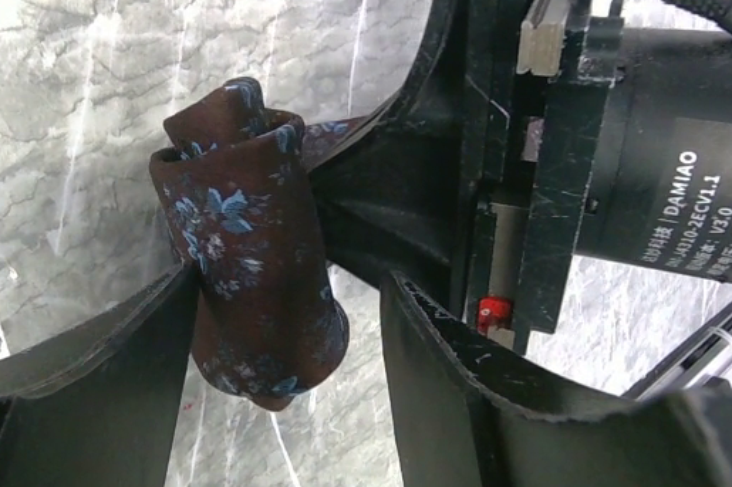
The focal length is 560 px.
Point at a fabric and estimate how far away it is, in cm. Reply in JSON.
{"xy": [230, 179], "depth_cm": 12.9}
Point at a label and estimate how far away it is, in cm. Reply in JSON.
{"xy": [704, 229], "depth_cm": 11.3}
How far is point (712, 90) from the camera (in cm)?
10.9
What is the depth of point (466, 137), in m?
0.124
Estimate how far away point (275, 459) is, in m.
0.220
